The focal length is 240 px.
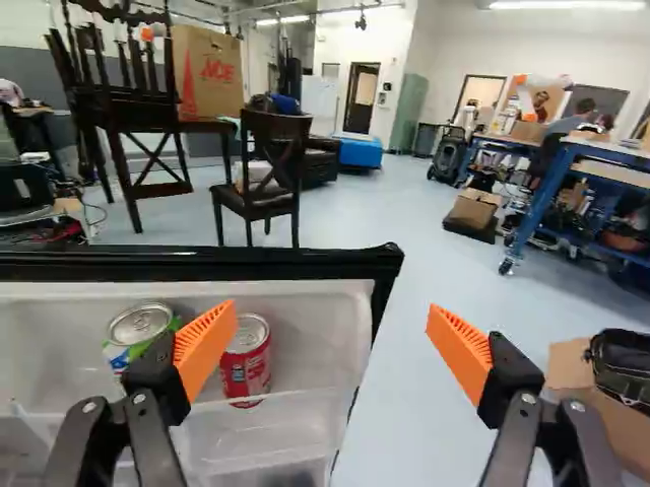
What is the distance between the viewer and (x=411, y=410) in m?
0.93

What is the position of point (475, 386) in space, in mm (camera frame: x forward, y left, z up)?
(123, -72, -67)

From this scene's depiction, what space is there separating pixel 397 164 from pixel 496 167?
193.7 centimetres

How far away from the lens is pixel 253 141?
1152mm

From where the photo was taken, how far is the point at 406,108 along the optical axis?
18.999ft

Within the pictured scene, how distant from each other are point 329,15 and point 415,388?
25.709 feet

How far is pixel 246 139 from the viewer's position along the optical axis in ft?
3.72

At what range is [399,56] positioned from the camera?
17.139 ft

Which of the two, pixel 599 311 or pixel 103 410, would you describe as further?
pixel 599 311

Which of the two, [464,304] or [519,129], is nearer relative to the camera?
[464,304]

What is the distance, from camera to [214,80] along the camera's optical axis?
2.00 metres

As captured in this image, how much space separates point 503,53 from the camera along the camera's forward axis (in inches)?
188.19

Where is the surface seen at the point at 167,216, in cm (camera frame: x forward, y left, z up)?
(200.5, 140.1, 31.3)

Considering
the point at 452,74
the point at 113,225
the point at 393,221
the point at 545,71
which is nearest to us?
the point at 113,225

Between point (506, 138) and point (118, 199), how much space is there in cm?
511.5

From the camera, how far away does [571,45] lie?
4.16 metres

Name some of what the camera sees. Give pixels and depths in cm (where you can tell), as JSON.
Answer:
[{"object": "red can", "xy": [254, 377]}, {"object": "green can", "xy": [139, 326], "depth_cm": 22.5}, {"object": "dark wooden chair", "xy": [269, 198], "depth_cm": 143.5}, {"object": "cardboard box", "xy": [206, 72], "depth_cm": 193.8}]

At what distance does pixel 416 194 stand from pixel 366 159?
38.67 inches
